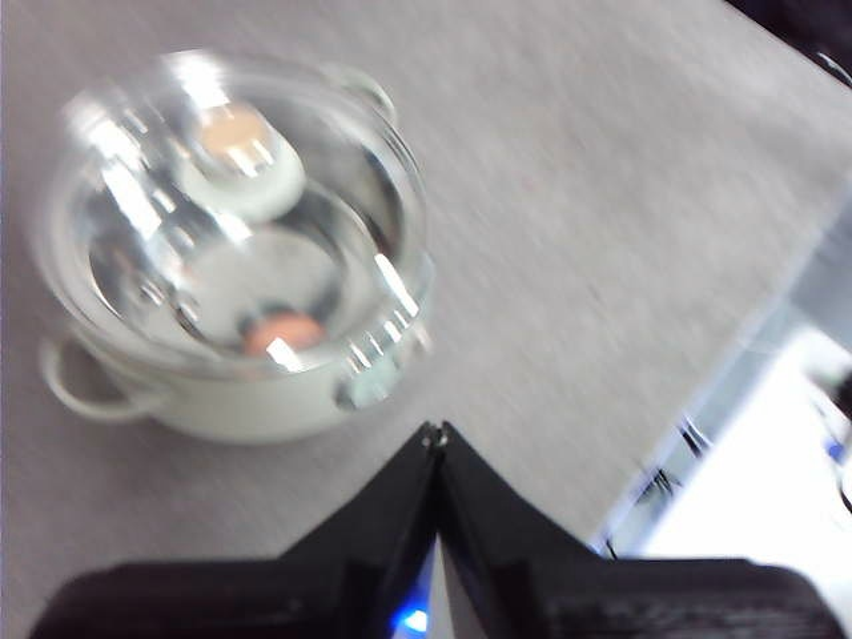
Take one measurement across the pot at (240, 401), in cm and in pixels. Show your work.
Real size ≈ 23.3 cm
Edges: (35, 258), (421, 234)
Size in the image = √((421 − 35)² + (258 − 234)²) = 387 px
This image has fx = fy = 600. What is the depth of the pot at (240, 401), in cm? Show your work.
Distance from the camera = focal length × real size ÷ size in the image = 600 × 23.3 ÷ 387 = 36.1 cm
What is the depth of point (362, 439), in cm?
47.7
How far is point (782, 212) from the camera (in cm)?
66.3
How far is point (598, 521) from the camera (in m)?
0.47
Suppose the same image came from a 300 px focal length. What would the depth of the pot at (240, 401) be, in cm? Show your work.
Distance from the camera = focal length × real size ÷ size in the image = 300 × 23.3 ÷ 387 = 18.1 cm
